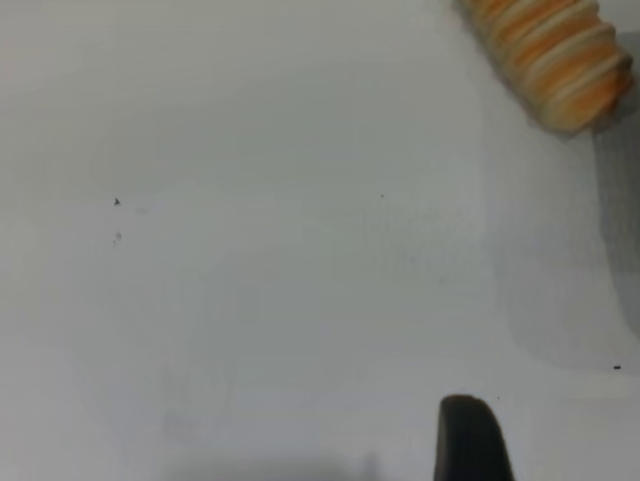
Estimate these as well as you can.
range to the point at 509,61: 45.5 centimetres
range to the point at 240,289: 43.9 centimetres
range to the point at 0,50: 47.5 centimetres
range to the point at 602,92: 43.5 centimetres
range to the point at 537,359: 43.0 centimetres
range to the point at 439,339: 43.2 centimetres
